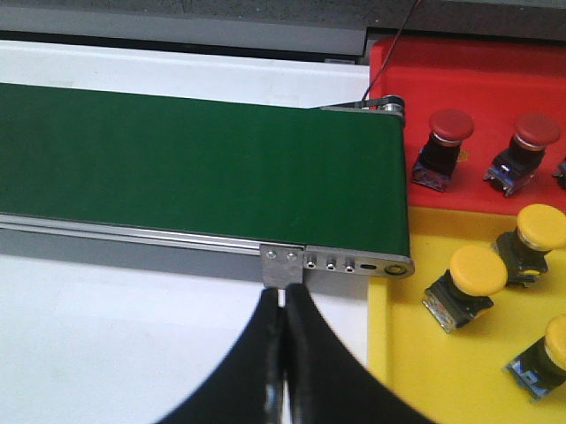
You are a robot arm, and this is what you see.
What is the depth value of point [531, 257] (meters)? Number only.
0.332
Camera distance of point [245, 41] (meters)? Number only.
0.564
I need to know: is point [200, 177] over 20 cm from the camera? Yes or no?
Yes
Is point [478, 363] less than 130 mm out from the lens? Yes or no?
No
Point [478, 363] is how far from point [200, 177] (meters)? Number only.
0.260
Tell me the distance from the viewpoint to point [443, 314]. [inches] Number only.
13.2
